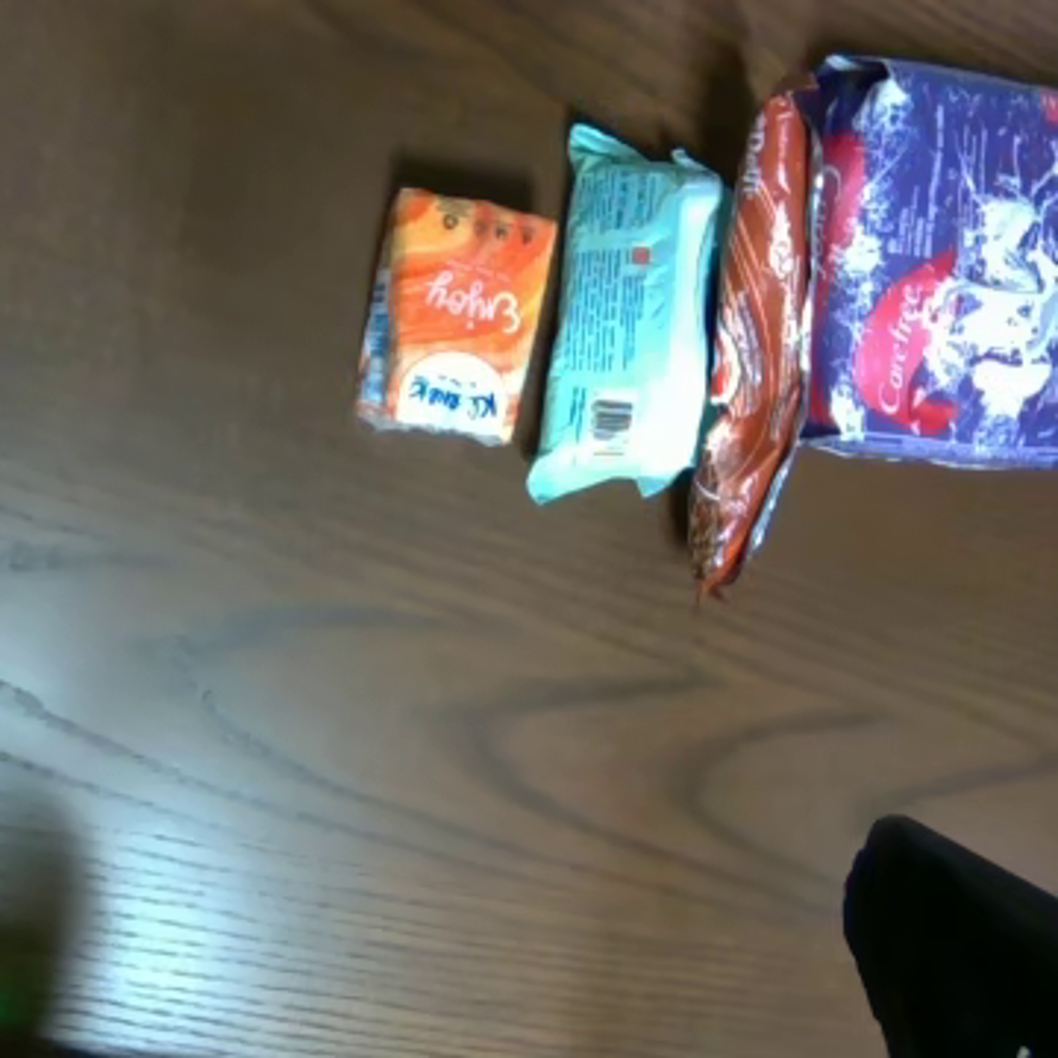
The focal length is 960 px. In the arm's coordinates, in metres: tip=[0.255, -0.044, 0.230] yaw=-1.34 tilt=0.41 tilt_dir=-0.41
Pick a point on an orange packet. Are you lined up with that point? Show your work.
Orange packet: at (462, 268)
Going straight down, the gripper lands at: (209, 534)
Gap right in the picture ≈ 0.077 m
Gap up in the picture ≈ 0.089 m
Picture right, in the arm's axes = (cos(yaw), sin(yaw)) = (cos(-1.34), sin(-1.34)) = (0.229, -0.973)
Picture up, in the arm's axes = (-sin(yaw), cos(yaw)) = (0.973, 0.229)
Move = gap right × picture right + gap up × picture up = 0.077 × (0.229, -0.973) + 0.089 × (0.973, 0.229) = (0.104, -0.055) m
Goal = tip + move = (0.255, -0.044) + (0.104, -0.055) = (0.359, -0.099) m
Distance to move = √(0.104² + (-0.055)²) = 0.118 m
Lined up (within 0.02 m)? 0.118 ≥ 0.02, so no
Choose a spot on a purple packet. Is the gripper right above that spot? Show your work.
Purple packet: at (980, 189)
Going straight down, the gripper lands at: (209, 534)
Gap right in the picture ≈ 0.245 m
Gap up in the picture ≈ 0.118 m
Picture right, in the arm's axes = (cos(yaw), sin(yaw)) = (cos(-1.34), sin(-1.34)) = (0.229, -0.973)
Picture up, in the arm's axes = (-sin(yaw), cos(yaw)) = (0.973, 0.229)
Move = gap right × picture right + gap up × picture up = 0.245 × (0.229, -0.973) + 0.118 × (0.973, 0.229) = (0.171, -0.211) m
Goal = tip + move = (0.255, -0.044) + (0.171, -0.211) = (0.426, -0.255) m
Distance to move = √(0.171² + (-0.211)²) = 0.272 m
Lined up (within 0.02 m)? 0.272 ≥ 0.02, so no
